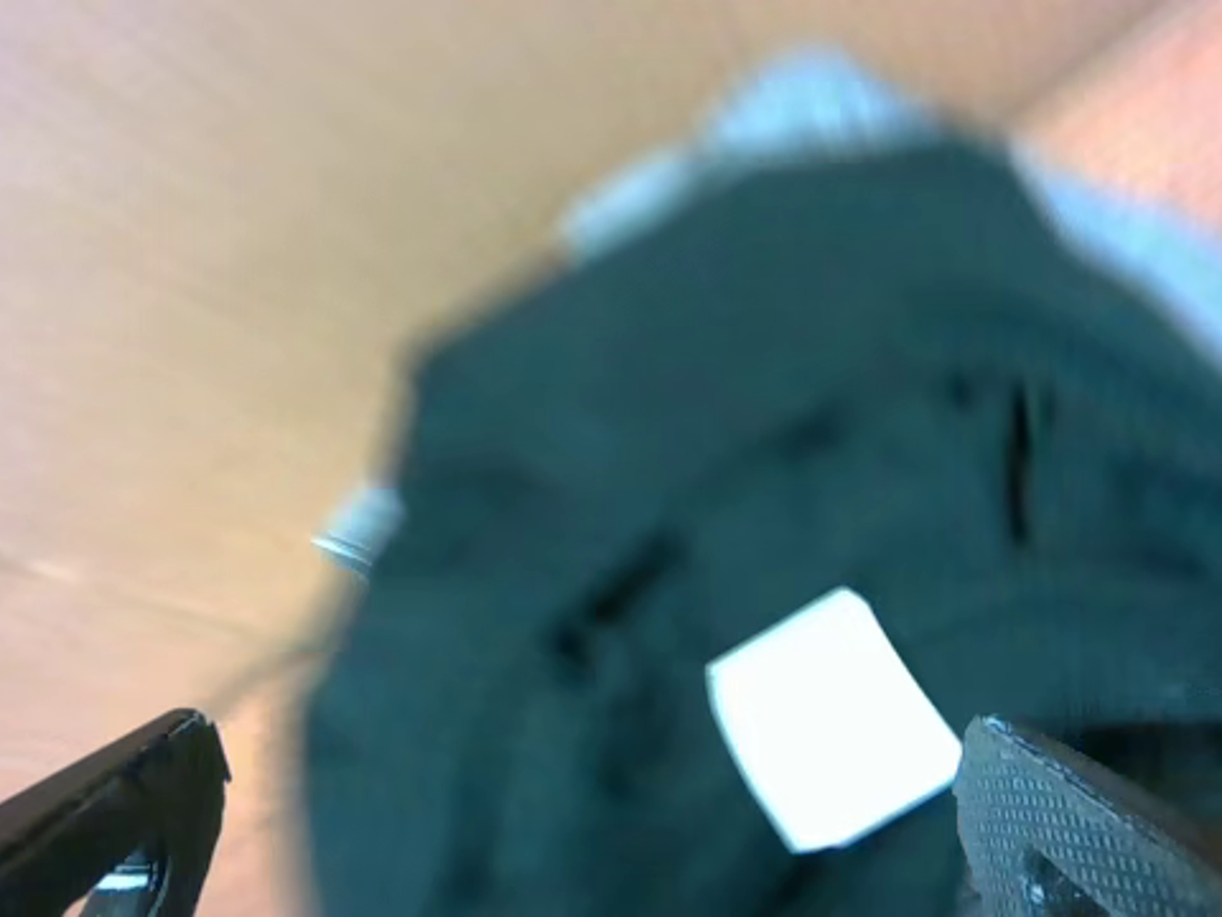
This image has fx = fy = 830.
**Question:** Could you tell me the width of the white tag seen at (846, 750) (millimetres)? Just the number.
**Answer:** 42

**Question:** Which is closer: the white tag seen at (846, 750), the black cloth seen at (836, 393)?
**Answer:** white tag

